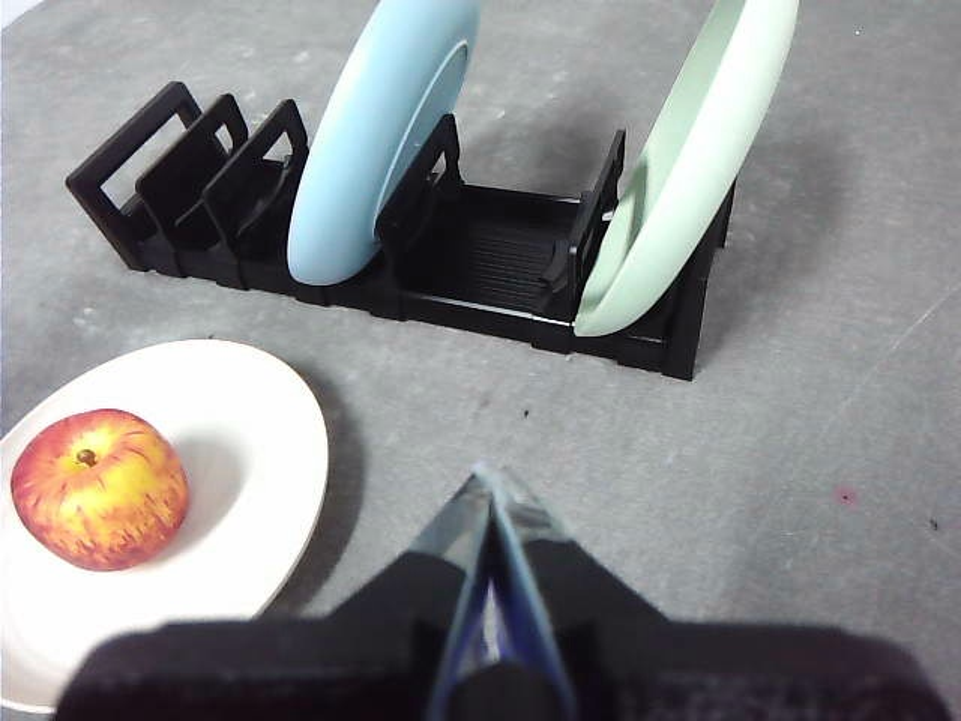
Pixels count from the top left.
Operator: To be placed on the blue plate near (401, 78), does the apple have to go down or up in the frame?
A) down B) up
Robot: B
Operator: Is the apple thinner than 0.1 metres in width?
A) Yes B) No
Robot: A
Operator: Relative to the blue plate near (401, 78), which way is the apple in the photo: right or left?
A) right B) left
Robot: B
